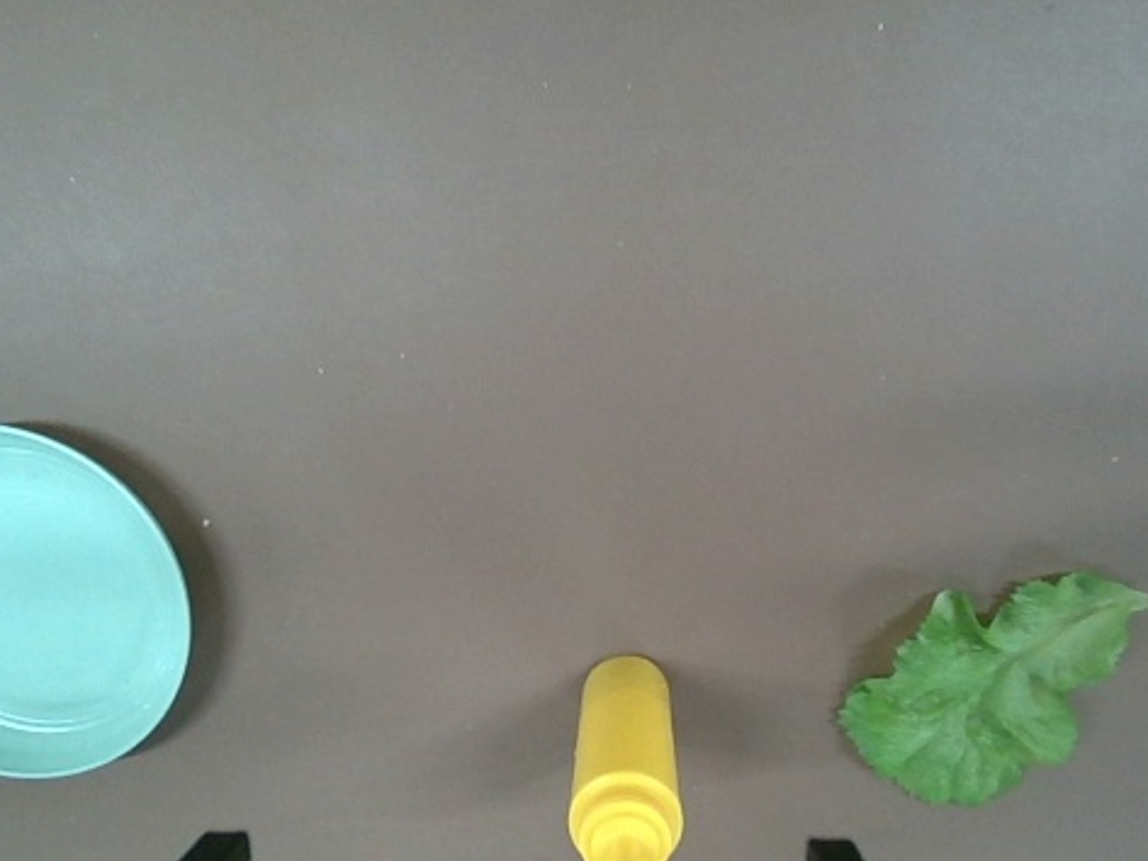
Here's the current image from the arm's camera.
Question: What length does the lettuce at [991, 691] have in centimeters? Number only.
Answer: 13.8

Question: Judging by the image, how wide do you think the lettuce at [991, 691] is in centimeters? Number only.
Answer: 9.8

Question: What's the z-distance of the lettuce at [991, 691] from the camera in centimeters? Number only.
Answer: 50.2

